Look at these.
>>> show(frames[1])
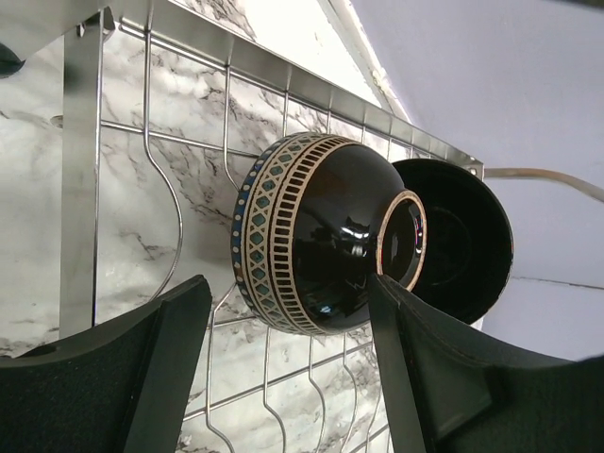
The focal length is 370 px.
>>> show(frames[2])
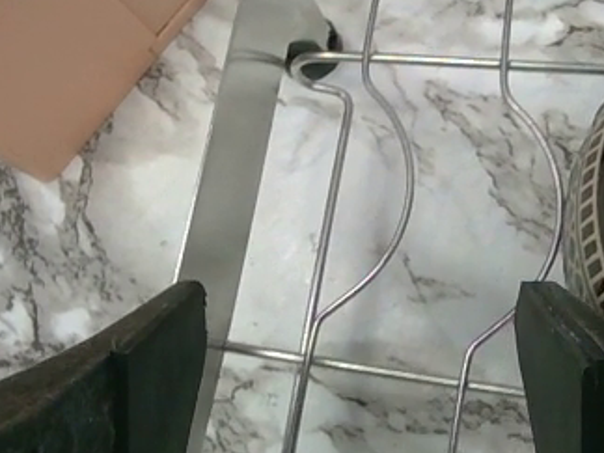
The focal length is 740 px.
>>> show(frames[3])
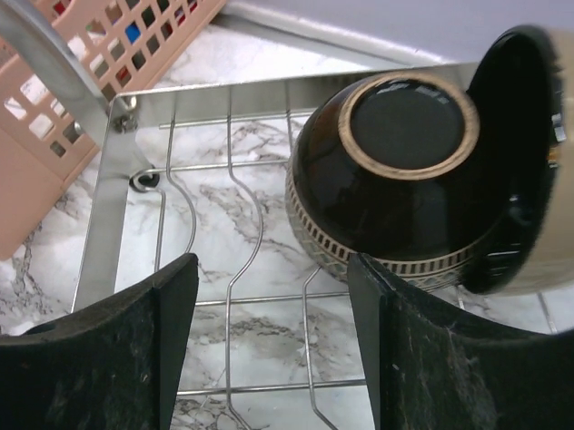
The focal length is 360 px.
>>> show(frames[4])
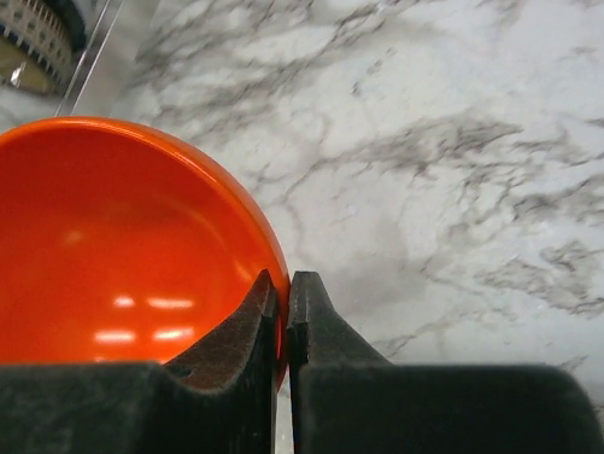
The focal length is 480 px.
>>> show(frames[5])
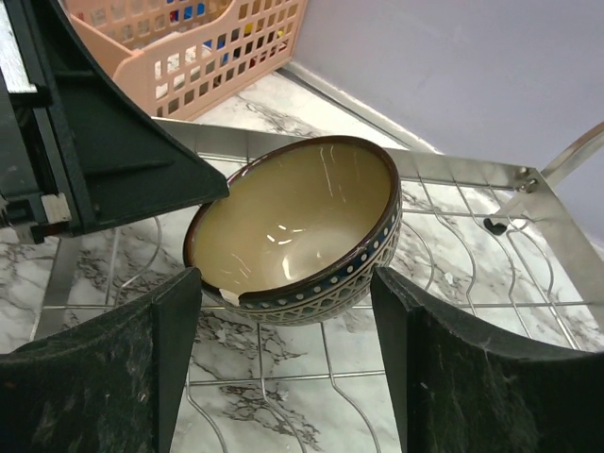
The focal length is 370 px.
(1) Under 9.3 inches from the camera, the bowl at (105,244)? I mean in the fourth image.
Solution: Yes
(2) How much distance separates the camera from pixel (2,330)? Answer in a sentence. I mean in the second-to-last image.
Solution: Its depth is about 6.4 inches.
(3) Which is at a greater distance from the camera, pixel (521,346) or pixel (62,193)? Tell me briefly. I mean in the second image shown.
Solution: Pixel (62,193), I'd say.
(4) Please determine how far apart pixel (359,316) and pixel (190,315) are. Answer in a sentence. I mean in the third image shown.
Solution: The distance is about 2.5 inches.
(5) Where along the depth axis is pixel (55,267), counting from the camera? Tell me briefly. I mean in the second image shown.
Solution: Around 10.8 inches.
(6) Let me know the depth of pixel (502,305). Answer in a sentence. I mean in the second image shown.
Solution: Pixel (502,305) sits about 8.5 inches away.
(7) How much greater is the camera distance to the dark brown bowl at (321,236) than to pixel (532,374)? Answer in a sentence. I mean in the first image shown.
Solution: My estimate is 4.4 inches.
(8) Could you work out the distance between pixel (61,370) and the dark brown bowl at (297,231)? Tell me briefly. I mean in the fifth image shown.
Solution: Just about 6.4 inches.
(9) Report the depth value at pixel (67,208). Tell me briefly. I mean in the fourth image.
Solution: Looks like 6.4 inches.
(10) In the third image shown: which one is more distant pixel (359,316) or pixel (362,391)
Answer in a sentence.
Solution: The more distant is pixel (362,391).
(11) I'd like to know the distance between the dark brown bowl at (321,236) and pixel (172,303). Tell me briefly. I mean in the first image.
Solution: roughly 2.8 inches
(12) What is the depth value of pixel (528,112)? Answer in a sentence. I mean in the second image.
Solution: Its depth is about 9.0 inches.
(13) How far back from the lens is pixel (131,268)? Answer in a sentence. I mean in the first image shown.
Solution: It's about 7.4 inches away.
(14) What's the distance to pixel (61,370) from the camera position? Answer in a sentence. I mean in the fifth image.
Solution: I'd estimate 2.4 inches.
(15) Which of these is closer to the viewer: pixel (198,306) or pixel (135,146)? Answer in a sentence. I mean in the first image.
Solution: It's pixel (198,306).
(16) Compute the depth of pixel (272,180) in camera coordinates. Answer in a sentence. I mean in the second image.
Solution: I'd estimate 10.0 inches.
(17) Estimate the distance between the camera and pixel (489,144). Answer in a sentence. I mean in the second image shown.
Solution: That's 9.1 inches.
